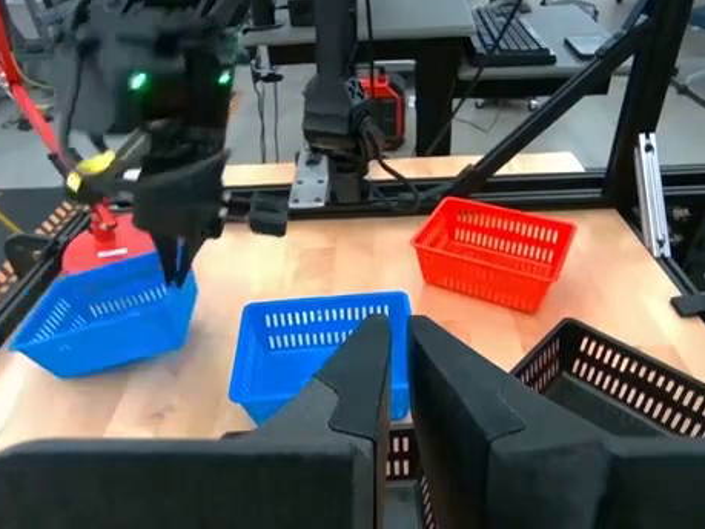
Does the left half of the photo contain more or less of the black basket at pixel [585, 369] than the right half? less
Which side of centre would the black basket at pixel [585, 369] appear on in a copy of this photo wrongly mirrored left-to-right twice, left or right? right
